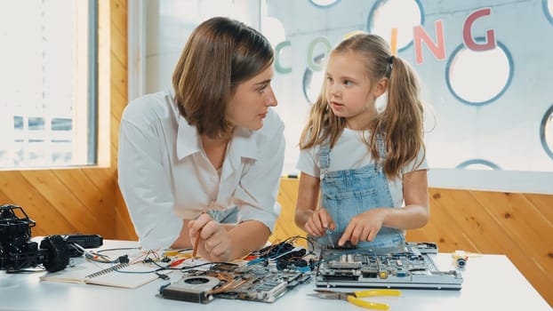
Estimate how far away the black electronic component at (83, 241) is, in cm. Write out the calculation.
Opposite edges: (64, 238), (103, 238)
Physical span ≈ 9.4 cm
Span in the image = 103 - 64 = 39 px
Focal length ≈ 530 px
Distance = focal length × physical span / span in the image = 530 × 9.4 / 39 = 127.7 cm
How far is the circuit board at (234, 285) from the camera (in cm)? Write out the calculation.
Opposite edges: (168, 283), (304, 282)
Physical span ≈ 23.7 cm
Span in the image = √((304 - 168)² + (283 - 282)²) = 136 px
Distance = focal length × physical span / span in the image = 530 × 23.7 / 136 = 92.4 cm
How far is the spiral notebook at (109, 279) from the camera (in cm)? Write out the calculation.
Opposite edges: (43, 275), (158, 278)
Physical span ≈ 22.4 cm
Span in the image = √((158 - 43)² + (278 - 275)²) = 115 px
Distance = focal length × physical span / span in the image = 530 × 22.4 / 115 = 103.2 cm
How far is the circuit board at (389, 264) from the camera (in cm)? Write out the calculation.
Opposite edges: (316, 270), (461, 272)
Physical span ≈ 26.4 cm
Span in the image = √((461 - 316)² + (272 - 270)²) = 145 px
Distance = focal length × physical span / span in the image = 530 × 26.4 / 145 = 96.5 cm
